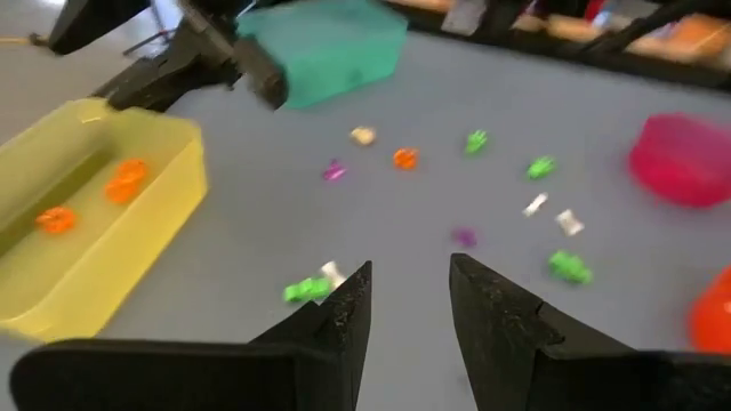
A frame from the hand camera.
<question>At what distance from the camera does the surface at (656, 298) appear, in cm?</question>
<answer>About 31.5 cm.</answer>
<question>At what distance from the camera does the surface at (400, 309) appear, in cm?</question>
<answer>About 29.1 cm.</answer>
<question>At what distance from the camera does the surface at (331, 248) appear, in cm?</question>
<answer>About 32.3 cm.</answer>
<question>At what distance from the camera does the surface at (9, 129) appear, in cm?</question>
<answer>About 158.1 cm.</answer>
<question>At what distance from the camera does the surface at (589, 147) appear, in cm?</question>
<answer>About 44.1 cm.</answer>
